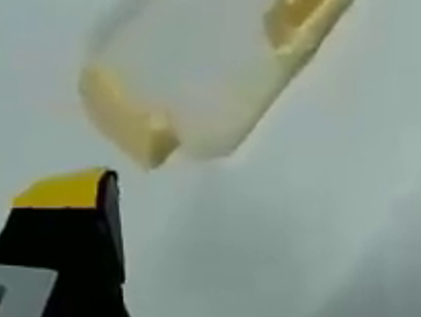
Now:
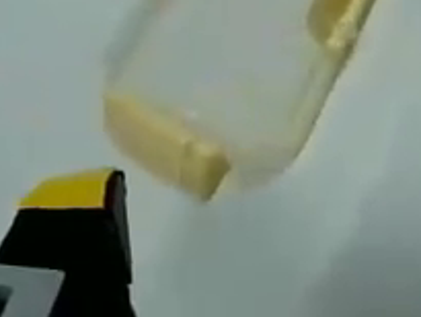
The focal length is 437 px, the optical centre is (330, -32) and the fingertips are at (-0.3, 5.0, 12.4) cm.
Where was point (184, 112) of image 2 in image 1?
[149, 91]
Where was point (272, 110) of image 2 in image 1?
[226, 100]
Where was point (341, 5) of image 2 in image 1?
[300, 17]
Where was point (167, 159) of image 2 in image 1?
[124, 129]
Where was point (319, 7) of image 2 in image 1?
[277, 16]
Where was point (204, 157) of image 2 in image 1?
[153, 130]
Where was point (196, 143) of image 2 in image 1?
[148, 117]
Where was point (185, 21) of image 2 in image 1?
[167, 12]
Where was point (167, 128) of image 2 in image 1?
[127, 101]
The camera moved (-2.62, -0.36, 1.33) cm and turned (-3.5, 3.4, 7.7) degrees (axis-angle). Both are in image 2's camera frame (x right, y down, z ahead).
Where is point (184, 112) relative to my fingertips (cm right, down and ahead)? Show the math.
Match in image 1: (149, 91)
Lens distortion: too large to triangulate
Estimated depth ≈ 17.5 cm
Right of the camera ≈ -6.3 cm
Down from the camera ≈ 6.2 cm
Offset = (right, down, depth) − fingertips = (-6.3, 6.2, 17.5) − (-0.3, 5.0, 12.4) = (-6.0, 1.2, 5.1) cm
Between the fingers? no
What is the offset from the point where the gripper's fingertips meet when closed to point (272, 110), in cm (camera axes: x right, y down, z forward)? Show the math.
Match in image 1: (226, 100)
Lens distortion: large, but it mostly cancels out here
With the camera's turn undone = (226, 100) rotated by (3.5, -3.4, -7.7) degrees = (217, 87)
Disparity in x = 217 − 272 = -55 px
Pixels from centre = 217 − 330 = -113 px
Depth = (focal length × move right − pixels from centre × move ahead) / disparity = (437 × (-2.62) − (-113) × 1.33) / (-55) = (-1144.94 − (-150.29)) / (-55) = -994.65 / (-55) = 18.1 cm
Right of the camera ≈ -2.5 cm
Down from the camera ≈ 6.1 cm
Offset = (right, down, depth) − fingertips = (-2.5, 6.1, 18.1) − (-0.3, 5.0, 12.4) = (-2.2, 1.1, 5.7) cm
Between the fingers? no
